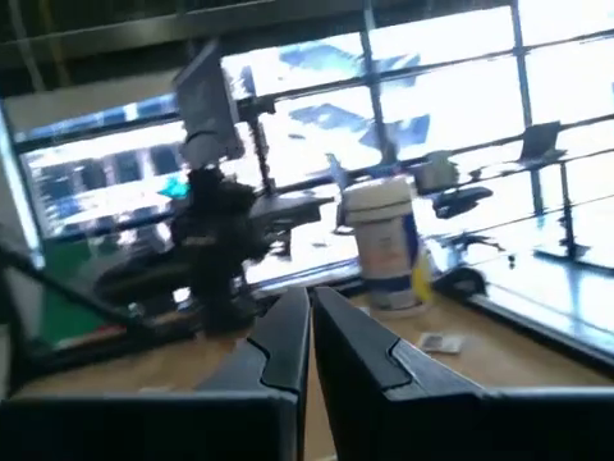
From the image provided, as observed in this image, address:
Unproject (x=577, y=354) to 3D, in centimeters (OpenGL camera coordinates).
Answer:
(28.8, -13.3, -46.9)

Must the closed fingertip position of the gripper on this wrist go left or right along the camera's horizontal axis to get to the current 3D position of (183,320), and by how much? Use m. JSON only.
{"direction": "left", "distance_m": 0.228}

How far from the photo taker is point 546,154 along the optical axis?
10.055 ft

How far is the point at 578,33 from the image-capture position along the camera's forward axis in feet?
11.916

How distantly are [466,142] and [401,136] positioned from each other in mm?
572

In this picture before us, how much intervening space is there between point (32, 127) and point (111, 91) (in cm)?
62.5

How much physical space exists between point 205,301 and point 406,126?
3.089m

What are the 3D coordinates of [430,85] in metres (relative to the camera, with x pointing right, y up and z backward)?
(0.998, 1.187, -3.494)

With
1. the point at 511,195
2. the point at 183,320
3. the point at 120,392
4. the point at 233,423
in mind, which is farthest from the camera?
the point at 511,195

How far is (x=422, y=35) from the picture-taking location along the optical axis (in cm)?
342.1

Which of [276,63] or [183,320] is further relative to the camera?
[276,63]

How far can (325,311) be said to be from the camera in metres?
0.090

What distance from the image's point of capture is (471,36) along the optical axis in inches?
137.42

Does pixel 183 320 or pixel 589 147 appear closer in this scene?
pixel 183 320

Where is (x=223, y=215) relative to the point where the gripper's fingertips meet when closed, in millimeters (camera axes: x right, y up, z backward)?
(-127, 41, -505)

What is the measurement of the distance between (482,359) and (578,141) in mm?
3946

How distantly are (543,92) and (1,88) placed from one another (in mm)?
4224

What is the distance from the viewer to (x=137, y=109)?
2.970 metres

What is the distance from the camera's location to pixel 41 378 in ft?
2.134

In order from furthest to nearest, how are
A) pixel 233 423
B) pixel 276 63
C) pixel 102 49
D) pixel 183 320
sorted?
pixel 276 63 → pixel 102 49 → pixel 183 320 → pixel 233 423

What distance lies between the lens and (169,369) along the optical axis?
0.606m

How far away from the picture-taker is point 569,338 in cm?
49.6

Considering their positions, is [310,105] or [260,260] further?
[310,105]

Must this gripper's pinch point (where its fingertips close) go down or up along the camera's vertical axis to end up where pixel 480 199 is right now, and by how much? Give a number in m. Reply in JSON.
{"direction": "up", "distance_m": 0.239}

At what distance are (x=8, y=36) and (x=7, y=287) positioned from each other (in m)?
2.944

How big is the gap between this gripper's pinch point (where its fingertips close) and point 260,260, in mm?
483

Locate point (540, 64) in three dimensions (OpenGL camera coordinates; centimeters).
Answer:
(192.6, 137.6, -361.7)
